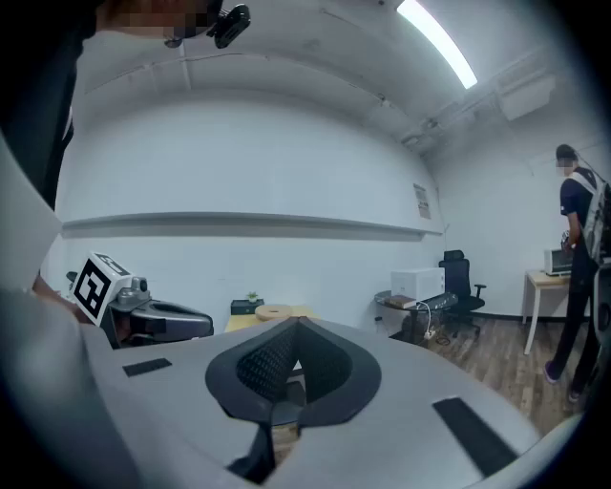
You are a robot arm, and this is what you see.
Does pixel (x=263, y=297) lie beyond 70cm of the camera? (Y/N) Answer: Y.
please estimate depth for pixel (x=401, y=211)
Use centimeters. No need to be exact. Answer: ~164cm.
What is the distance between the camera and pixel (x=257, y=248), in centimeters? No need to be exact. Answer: ~117cm.
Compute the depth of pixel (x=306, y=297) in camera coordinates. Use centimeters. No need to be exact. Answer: ~124cm.
